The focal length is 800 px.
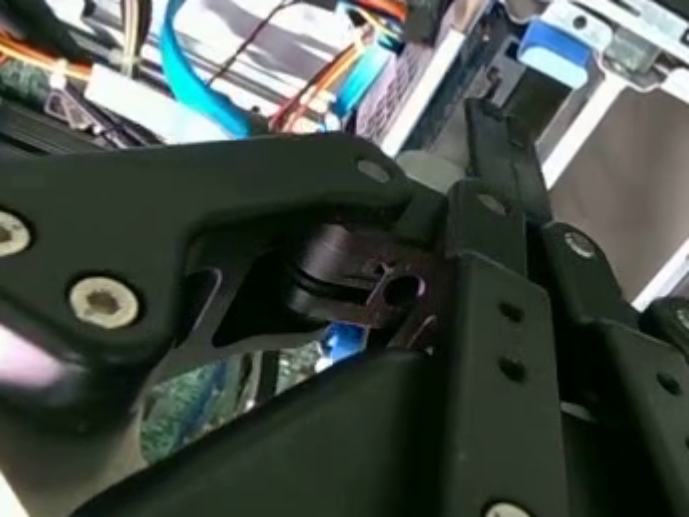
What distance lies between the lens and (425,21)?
0.146 metres

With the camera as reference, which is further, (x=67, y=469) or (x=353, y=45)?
(x=353, y=45)

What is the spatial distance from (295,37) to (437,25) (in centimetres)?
20.2

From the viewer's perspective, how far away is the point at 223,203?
9.4cm

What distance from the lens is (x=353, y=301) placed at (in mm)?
115

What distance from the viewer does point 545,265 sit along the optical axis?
12.0cm

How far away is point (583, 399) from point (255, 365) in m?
0.289

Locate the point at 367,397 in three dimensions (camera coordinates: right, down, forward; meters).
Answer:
(0.003, 0.014, 0.083)

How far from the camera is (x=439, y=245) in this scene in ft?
0.364

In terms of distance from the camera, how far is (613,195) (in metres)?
0.288

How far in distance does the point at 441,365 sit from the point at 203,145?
0.042 metres

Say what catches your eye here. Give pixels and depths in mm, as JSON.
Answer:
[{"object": "disk", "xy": [559, 55], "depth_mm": 174}]

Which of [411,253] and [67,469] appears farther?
[411,253]

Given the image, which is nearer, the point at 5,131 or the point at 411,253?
the point at 411,253

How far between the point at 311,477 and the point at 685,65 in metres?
0.150

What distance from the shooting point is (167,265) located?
0.267 ft

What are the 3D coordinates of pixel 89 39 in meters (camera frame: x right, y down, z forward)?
(-0.107, -0.093, 0.340)

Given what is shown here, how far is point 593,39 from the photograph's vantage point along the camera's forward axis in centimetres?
17.5
